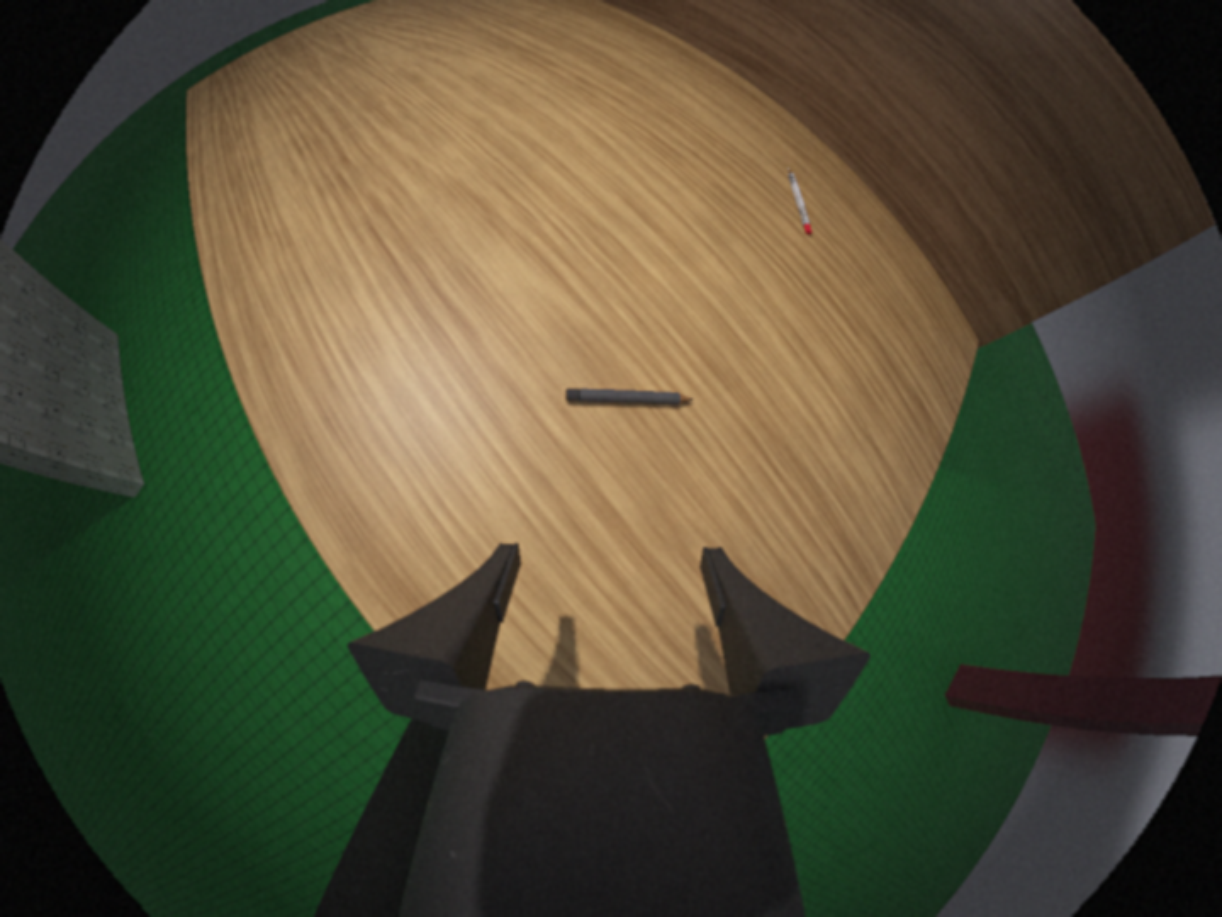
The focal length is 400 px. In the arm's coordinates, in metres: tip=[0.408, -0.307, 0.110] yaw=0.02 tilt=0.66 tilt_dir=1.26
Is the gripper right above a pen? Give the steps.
Pen: pixel (623, 396)
Where the gripper would land if lowered vertically: (570, 550)
Offset right in the picture ≈ 0.030 m
Offset up in the picture ≈ 0.099 m
Picture right, in the arm's axes = (cos(yaw), sin(yaw)) = (cos(0.02), sin(0.02)) = (1.000, 0.020)
Picture up, in the arm's axes = (-sin(yaw), cos(yaw)) = (-0.020, 1.000)
Move = offset right * picture right + offset up * picture up = 0.030 * (1.000, 0.020) + 0.099 * (-0.020, 1.000) = (0.028, 0.100) m
New position = tip + move = (0.408, -0.307) + (0.028, 0.100) = (0.436, -0.207) m
Distance to move = sqrt(0.028^2 + 0.100^2) = 0.104 m
Lined up (within 0.02 m)? 0.104 >= 0.02, so no
